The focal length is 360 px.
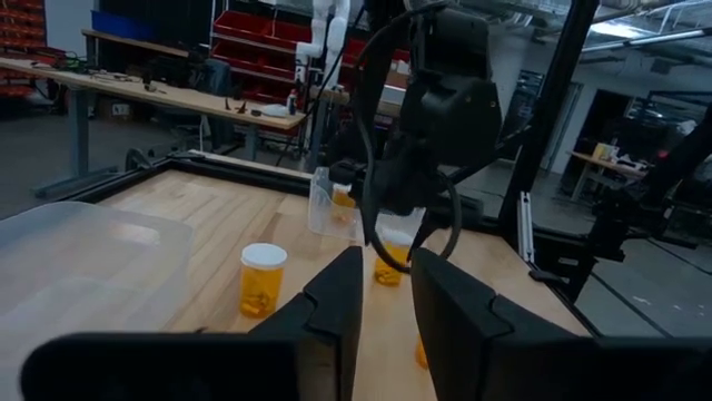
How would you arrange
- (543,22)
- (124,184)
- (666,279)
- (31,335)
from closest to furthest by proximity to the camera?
(31,335)
(124,184)
(666,279)
(543,22)

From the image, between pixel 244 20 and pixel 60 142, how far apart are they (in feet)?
6.283

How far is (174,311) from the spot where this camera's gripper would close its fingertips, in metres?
0.333

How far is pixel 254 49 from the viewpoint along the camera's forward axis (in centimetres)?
333.6

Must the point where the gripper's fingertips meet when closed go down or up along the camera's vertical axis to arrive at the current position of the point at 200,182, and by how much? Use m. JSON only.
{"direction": "up", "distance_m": 0.061}

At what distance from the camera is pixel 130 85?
6.722 feet

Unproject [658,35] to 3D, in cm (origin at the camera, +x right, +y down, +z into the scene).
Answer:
(347.3, -195.3, 413.5)

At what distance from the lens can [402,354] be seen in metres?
0.374

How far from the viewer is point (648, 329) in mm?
2253

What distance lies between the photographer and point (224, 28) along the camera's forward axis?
3.307 metres

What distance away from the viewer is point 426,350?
91 millimetres

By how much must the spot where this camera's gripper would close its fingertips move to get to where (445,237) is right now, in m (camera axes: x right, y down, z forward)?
(0.158, 0.047, 0.586)

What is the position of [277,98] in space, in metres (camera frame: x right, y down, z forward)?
(-0.736, -0.953, 3.267)

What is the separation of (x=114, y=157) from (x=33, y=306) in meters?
2.839

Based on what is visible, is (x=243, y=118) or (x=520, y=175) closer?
(x=520, y=175)

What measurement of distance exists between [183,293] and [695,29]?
5.421 metres

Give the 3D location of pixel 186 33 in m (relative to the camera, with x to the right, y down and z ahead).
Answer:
(-1.642, -1.615, 3.402)

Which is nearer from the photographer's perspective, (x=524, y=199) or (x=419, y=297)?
(x=419, y=297)

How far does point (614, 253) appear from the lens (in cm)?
76.7

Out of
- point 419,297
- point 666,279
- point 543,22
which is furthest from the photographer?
point 543,22

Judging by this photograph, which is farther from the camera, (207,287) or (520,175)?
(520,175)

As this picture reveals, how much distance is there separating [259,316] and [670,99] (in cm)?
602.1

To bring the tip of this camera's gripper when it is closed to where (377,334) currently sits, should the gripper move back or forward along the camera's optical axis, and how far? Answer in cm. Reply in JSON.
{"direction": "forward", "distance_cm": 28.9}

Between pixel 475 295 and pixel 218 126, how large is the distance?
2.763m

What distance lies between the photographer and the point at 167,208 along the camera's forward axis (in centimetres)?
56.5

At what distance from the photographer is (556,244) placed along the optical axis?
752 millimetres

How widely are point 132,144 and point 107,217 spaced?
329.7 centimetres
